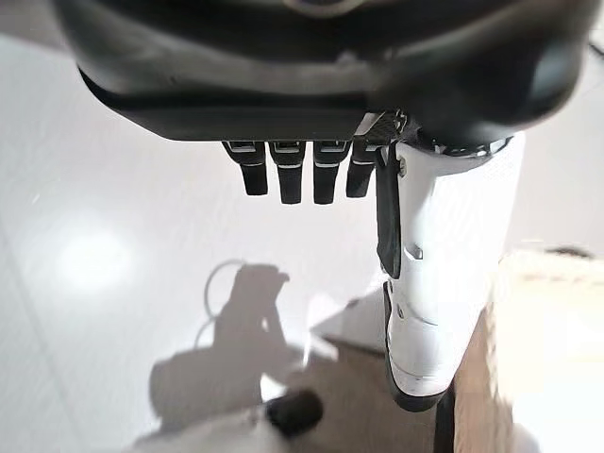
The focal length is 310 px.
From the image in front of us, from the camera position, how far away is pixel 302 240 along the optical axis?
2.197 ft

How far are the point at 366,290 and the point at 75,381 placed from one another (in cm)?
54.1

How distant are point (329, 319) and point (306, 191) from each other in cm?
28.9

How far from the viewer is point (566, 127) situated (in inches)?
36.90

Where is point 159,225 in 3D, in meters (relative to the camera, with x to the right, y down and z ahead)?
(-0.305, 0.008, 0.616)

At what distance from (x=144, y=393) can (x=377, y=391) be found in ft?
1.379

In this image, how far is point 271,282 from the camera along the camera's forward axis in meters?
0.624

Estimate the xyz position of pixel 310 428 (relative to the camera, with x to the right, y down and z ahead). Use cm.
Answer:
(-0.1, 37.4, 55.0)

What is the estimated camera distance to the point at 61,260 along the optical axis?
55.4cm

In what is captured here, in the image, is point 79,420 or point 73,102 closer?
point 79,420

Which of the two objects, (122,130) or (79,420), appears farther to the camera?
(122,130)

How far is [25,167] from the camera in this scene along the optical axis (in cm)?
59.7

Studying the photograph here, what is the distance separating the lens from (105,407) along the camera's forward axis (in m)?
0.494

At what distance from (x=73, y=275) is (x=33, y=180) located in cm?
21.2

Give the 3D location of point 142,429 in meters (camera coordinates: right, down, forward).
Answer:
(-0.274, 0.339, 0.494)

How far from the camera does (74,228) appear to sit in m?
0.578

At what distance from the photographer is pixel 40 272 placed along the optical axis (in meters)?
0.539

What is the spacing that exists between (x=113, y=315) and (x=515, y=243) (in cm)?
88.3

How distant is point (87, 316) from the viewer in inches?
20.95

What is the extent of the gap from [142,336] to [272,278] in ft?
0.822
